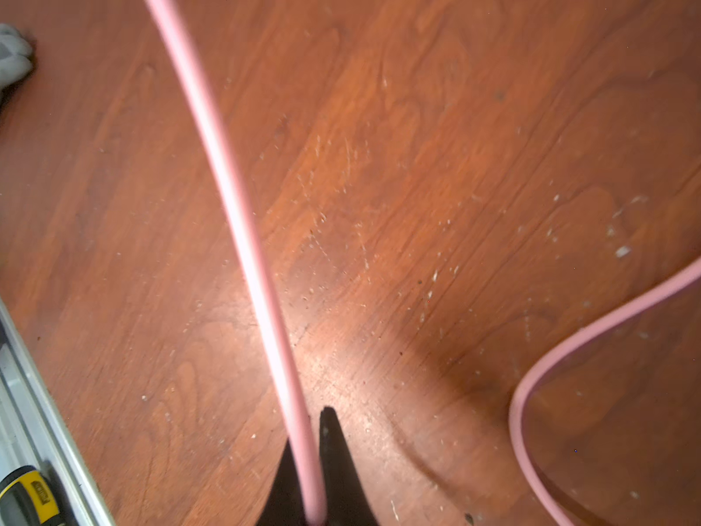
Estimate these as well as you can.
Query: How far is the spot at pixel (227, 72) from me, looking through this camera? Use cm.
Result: 18.6cm
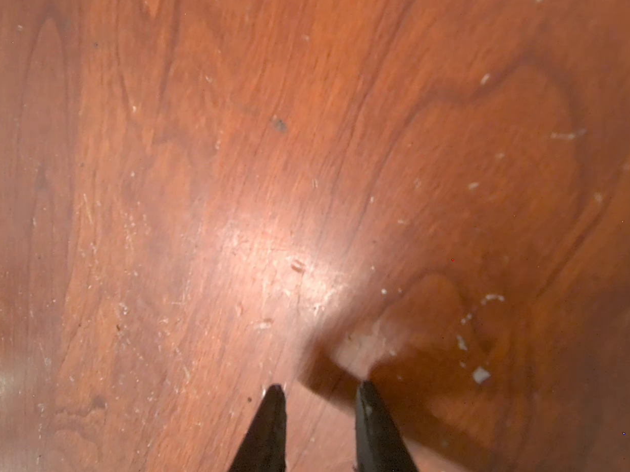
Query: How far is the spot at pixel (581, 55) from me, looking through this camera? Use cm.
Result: 6.0cm
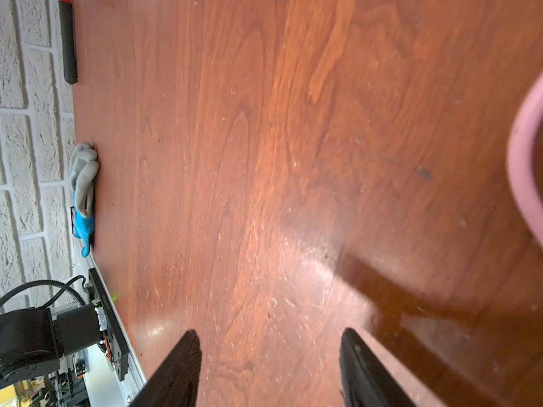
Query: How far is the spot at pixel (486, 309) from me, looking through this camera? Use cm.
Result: 7.5cm
